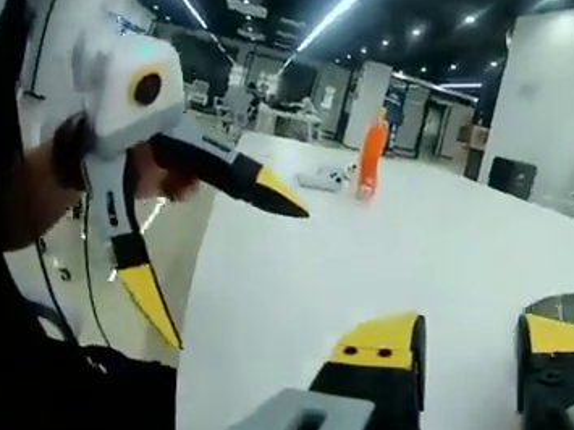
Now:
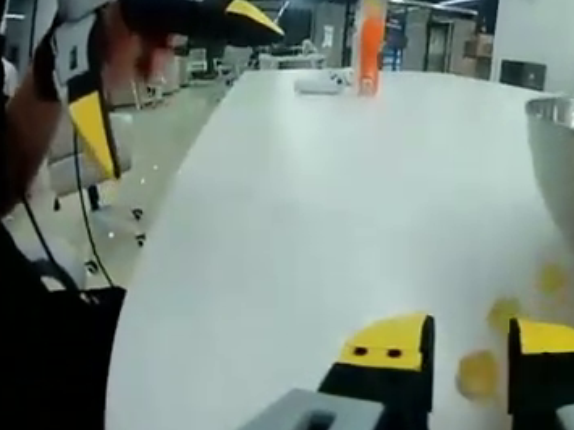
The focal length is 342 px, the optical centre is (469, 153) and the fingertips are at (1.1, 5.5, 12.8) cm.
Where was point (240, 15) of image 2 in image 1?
[269, 189]
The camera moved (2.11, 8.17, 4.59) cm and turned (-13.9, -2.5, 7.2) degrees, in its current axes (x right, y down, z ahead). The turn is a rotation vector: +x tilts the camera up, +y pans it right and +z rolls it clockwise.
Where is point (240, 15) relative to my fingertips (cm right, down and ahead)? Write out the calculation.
In image 1: (269, 189)
Lens distortion: too large to triangulate
Depth ≈ 17.4 cm
Right of the camera ≈ -15.1 cm
Down from the camera ≈ -9.1 cm
From the fingertips = (right, down, depth) − fingertips = (-15.1, -9.1, 17.4) − (1.1, 5.5, 12.8) = (-16.2, -14.6, 4.6) cm
Would closing now pinch that exact spot? no
